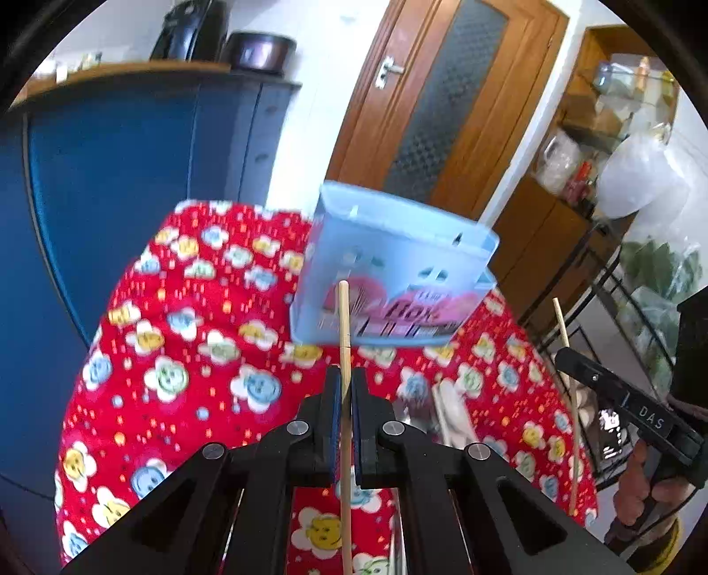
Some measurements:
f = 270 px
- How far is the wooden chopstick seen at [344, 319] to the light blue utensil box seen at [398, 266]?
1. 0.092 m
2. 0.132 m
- 1. 0.092 m
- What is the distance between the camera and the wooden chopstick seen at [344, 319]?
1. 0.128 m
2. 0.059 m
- 1. 0.128 m
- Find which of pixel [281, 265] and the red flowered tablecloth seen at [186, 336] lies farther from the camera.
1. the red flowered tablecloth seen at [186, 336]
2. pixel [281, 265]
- 2. pixel [281, 265]
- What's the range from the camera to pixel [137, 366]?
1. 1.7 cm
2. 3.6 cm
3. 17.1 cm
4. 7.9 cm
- 3. 17.1 cm
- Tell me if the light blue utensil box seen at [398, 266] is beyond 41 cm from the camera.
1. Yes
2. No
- 2. No
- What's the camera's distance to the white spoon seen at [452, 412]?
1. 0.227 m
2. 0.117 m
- 1. 0.227 m
